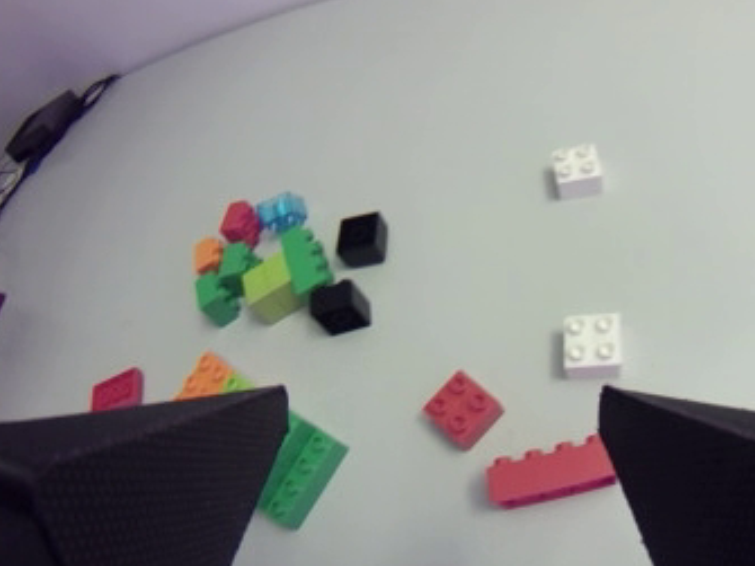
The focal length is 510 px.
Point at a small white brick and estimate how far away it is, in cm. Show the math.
Position in the image: (589, 330)
Endpoints: (592, 314), (592, 377)
Size in the image = 377 − 314 = 63 px
Physical size ≈ 3.5 cm
Distance from the camera = focal length × physical size ÷ size in the image = 510 × 3.5 ÷ 63 = 28.3 cm
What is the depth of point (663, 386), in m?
0.27
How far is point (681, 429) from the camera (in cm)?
7.5
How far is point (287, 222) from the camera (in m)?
0.40
